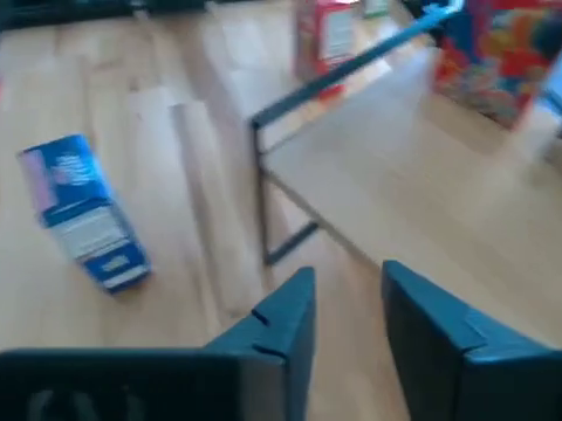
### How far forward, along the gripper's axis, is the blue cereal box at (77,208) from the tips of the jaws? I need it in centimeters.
The blue cereal box at (77,208): 13.5cm.

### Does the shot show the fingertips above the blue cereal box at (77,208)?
Nope.

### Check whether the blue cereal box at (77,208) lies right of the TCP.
nope

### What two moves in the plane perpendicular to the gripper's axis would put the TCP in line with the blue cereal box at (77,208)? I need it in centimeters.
Move the gripper 16.4cm left and 2.9cm down.

